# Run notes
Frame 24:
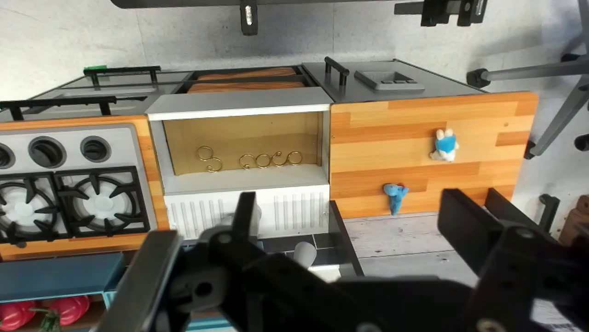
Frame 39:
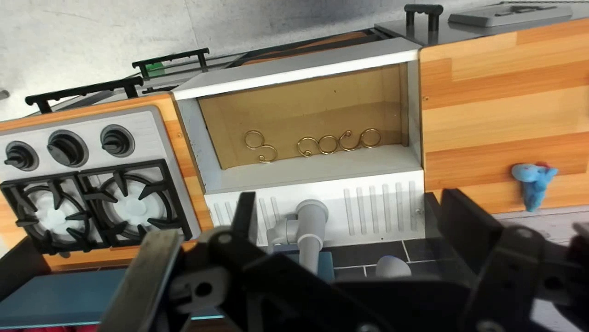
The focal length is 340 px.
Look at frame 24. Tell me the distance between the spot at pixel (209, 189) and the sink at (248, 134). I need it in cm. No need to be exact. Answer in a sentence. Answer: The straight-line distance between the spot at pixel (209, 189) and the sink at (248, 134) is 15 centimetres.
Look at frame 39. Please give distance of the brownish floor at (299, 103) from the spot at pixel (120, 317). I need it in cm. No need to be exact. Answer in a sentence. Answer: The segment joining the brownish floor at (299, 103) and the spot at pixel (120, 317) has a length of 51 centimetres.
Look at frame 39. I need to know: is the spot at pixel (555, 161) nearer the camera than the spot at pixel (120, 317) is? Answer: No
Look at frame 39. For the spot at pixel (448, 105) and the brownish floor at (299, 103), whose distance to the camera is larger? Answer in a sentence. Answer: When the spot at pixel (448, 105) and the brownish floor at (299, 103) are compared by camera distance, the farther is the brownish floor at (299, 103).
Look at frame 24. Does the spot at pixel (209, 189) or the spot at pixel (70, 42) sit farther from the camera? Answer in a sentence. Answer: As for the spot at pixel (209, 189) and the spot at pixel (70, 42), the farther away is the spot at pixel (70, 42).
